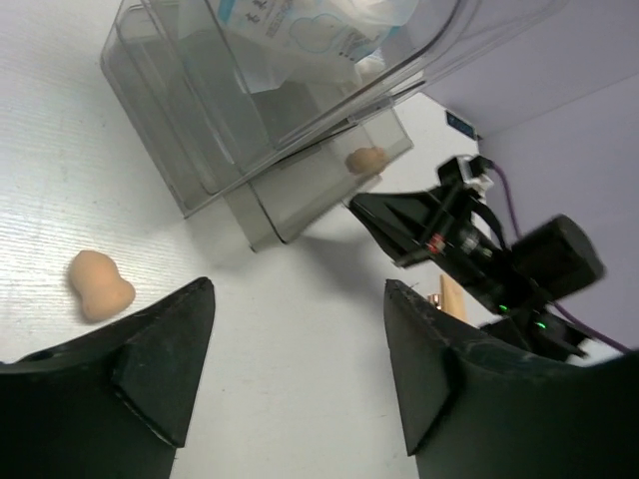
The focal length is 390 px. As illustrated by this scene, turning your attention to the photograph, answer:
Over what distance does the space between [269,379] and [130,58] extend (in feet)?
1.059

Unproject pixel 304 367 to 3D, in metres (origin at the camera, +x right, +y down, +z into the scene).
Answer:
(-0.009, 0.138, 0.433)

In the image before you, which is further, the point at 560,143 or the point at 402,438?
the point at 560,143

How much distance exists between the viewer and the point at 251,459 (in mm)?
372

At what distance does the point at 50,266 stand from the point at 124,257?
0.055 meters

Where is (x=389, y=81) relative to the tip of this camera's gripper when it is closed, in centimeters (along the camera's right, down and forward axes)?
(4.2, -9.4, 3.6)

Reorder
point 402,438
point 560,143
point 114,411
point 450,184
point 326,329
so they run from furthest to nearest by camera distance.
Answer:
1. point 560,143
2. point 402,438
3. point 326,329
4. point 450,184
5. point 114,411

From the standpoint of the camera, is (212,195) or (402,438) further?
(402,438)

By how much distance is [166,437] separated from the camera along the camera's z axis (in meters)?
0.103

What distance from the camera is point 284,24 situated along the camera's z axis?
0.276 metres

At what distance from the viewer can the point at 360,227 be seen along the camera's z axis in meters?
0.540

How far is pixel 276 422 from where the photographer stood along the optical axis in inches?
15.63

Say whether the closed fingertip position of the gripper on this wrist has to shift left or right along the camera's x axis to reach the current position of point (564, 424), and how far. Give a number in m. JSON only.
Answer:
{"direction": "right", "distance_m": 0.036}

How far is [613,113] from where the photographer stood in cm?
69.3

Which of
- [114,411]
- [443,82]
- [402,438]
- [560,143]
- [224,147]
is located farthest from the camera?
[560,143]

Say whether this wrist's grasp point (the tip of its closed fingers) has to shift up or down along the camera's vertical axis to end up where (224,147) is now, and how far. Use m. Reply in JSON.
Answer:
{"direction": "up", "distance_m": 0.090}

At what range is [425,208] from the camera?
40.0cm

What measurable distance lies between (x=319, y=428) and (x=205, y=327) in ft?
1.116

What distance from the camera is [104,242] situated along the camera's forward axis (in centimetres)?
33.2

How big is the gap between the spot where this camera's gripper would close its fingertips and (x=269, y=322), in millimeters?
279

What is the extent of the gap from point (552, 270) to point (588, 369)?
36.2cm

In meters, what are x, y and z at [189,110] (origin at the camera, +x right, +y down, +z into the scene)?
(-0.095, -0.103, 0.303)

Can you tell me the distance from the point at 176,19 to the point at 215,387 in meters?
0.305

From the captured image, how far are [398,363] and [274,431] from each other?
31.6 cm

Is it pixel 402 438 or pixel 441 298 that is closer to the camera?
pixel 402 438

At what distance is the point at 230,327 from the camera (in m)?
0.388

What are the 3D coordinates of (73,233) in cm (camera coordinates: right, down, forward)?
(-19.6, -0.8, 31.8)
